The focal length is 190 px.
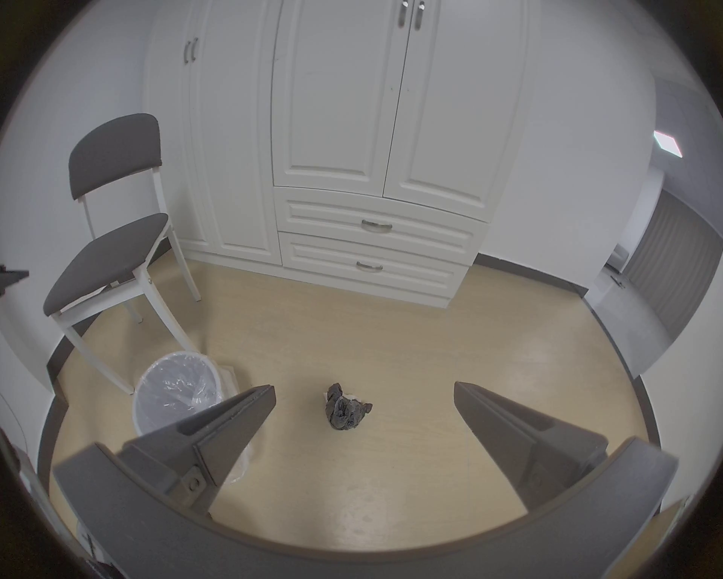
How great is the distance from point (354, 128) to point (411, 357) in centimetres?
78.9

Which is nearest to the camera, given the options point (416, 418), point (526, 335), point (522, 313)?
point (416, 418)

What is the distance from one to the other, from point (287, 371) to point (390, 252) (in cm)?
56.6

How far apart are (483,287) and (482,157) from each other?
839 millimetres

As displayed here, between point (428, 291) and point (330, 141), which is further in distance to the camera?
point (428, 291)

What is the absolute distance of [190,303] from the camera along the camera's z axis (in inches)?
28.58

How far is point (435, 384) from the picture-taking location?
2.008ft

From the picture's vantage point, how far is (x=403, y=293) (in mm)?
879

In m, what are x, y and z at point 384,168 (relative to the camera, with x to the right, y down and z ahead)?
(0.073, -0.385, 0.557)

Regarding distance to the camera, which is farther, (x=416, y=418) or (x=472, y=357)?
(x=472, y=357)

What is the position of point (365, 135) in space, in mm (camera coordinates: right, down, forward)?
(14, -470, 498)

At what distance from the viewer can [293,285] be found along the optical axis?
91.0 centimetres

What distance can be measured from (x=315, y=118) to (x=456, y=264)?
0.721 metres

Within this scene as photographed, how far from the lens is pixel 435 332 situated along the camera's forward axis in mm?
789

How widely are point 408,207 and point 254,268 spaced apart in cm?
79.0

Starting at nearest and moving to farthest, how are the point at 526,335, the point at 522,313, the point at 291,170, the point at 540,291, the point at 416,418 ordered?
the point at 416,418 < the point at 291,170 < the point at 526,335 < the point at 522,313 < the point at 540,291

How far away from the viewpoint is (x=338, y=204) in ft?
2.121

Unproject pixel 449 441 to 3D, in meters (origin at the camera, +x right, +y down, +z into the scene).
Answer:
(0.264, 0.452, 0.467)

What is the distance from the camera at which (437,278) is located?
789mm

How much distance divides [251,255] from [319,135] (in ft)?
2.036

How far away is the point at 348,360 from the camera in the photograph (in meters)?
0.654

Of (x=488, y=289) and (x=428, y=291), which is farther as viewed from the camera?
(x=488, y=289)

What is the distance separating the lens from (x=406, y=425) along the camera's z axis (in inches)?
19.81
